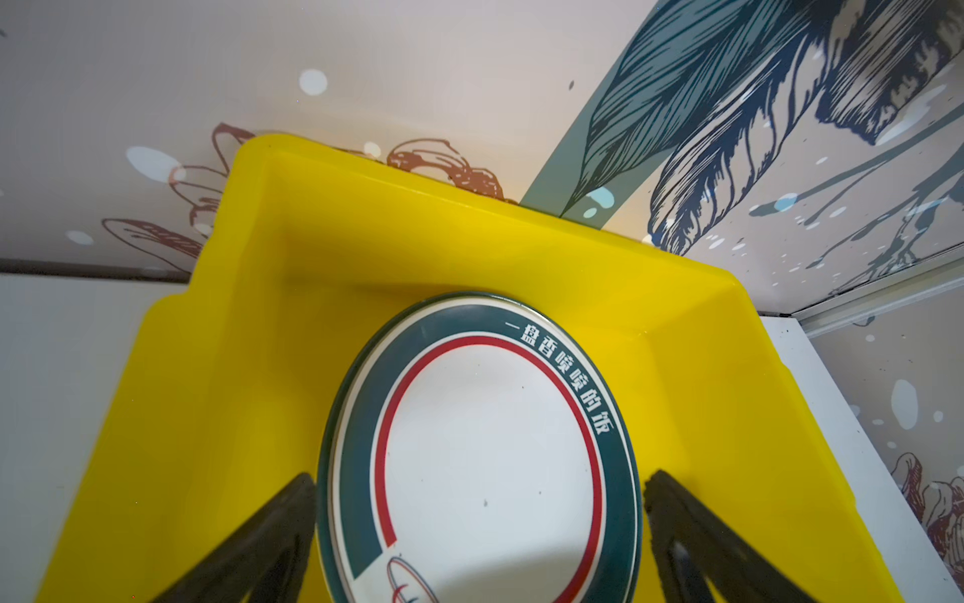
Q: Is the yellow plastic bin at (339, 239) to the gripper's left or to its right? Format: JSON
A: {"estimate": "left"}
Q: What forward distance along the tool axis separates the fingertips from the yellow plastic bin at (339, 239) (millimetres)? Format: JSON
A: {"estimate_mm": 114}
